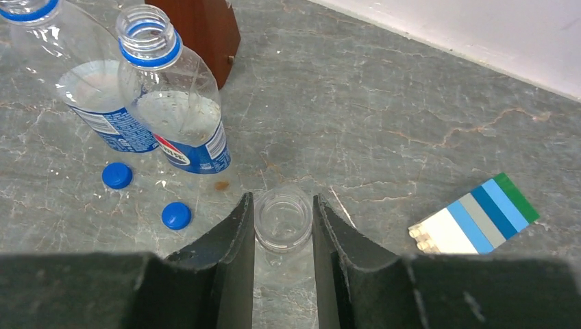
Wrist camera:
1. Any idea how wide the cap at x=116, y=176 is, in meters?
0.032 m
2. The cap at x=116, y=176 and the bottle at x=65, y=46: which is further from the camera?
The cap
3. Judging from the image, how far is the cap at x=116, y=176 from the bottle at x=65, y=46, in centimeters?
19.1 cm
